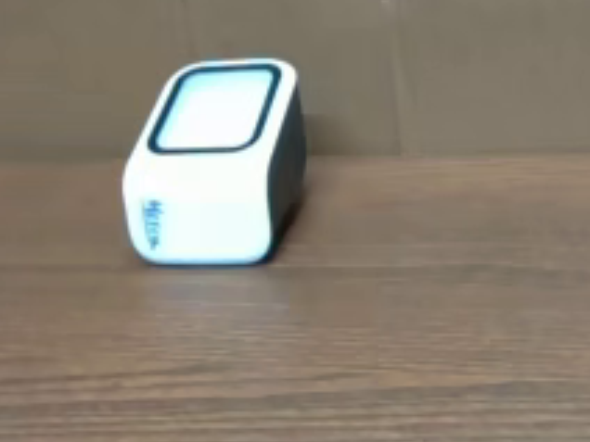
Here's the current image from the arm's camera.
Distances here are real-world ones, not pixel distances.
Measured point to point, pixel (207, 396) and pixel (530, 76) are 31.8 cm apart.
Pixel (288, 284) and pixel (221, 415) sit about 11.1 cm from each other.
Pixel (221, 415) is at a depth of 42.4 cm.
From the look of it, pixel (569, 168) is 59.5 cm from the camera.
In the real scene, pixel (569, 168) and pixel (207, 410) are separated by 30.5 cm, point to point.
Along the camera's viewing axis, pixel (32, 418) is 44.9 cm out.
